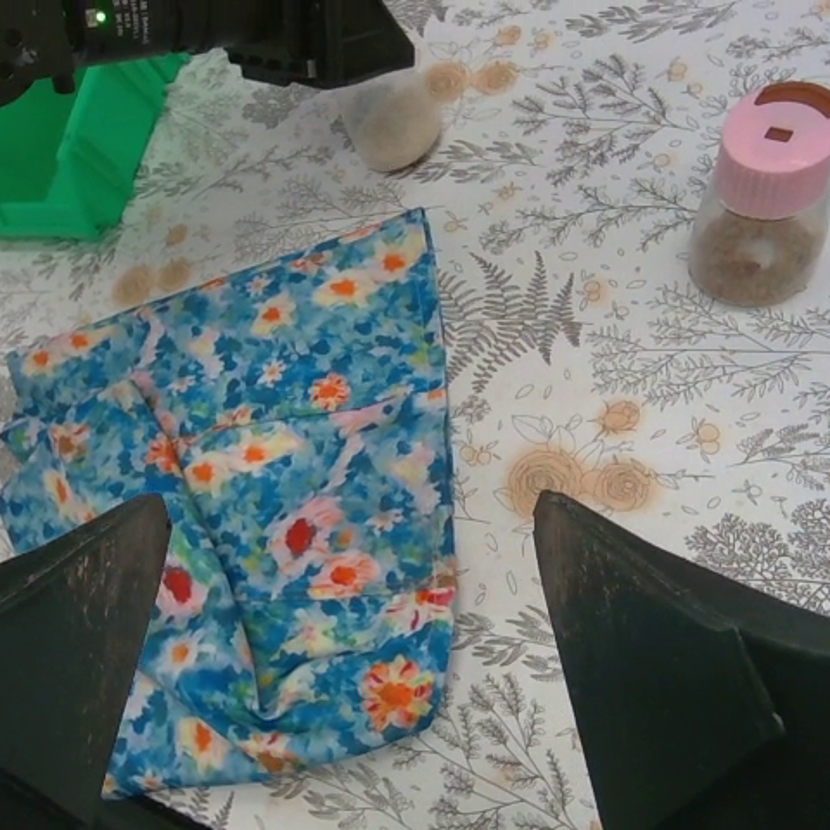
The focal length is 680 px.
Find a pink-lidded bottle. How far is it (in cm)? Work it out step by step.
Location: (759, 232)
Endpoints: (738, 305), (804, 81)
Size in the image = √((804 − 738)² + (305 − 81)²) = 234 px
True size ≈ 11.3 cm
Distance = focal length × true size ÷ size in the image = 680 × 11.3 ÷ 234 = 32.8 cm
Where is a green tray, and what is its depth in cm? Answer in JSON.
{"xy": [33, 156], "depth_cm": 61.4}
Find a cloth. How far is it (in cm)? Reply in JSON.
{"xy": [272, 396], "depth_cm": 45.2}
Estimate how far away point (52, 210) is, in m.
0.56
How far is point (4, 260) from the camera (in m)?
0.63
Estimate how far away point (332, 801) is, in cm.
36.7
